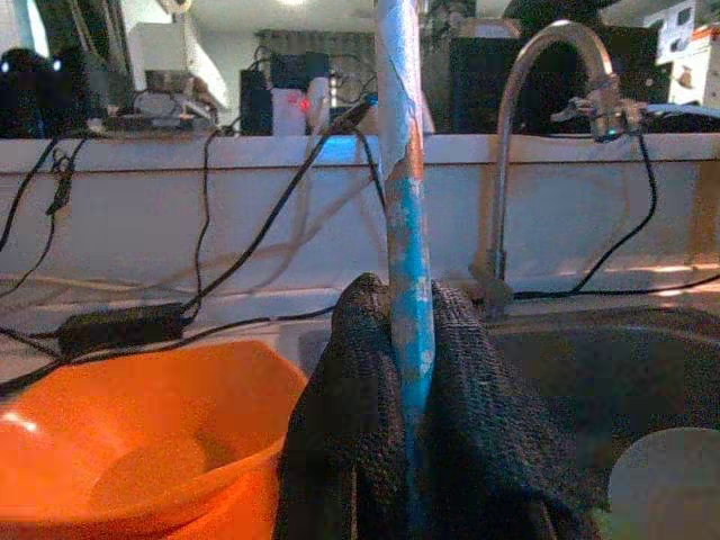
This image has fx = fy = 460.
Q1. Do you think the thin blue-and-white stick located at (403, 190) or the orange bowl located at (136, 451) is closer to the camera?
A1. Should be the thin blue-and-white stick.

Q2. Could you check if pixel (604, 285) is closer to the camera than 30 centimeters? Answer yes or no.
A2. no

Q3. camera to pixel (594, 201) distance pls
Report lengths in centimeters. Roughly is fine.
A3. The camera is 64 centimeters from pixel (594, 201).

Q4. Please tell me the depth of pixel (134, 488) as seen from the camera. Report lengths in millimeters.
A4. Close to 295 millimeters.

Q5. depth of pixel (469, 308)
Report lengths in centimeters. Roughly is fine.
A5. Approximately 8 centimeters.

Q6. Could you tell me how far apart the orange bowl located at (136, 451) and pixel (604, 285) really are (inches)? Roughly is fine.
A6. 25 inches

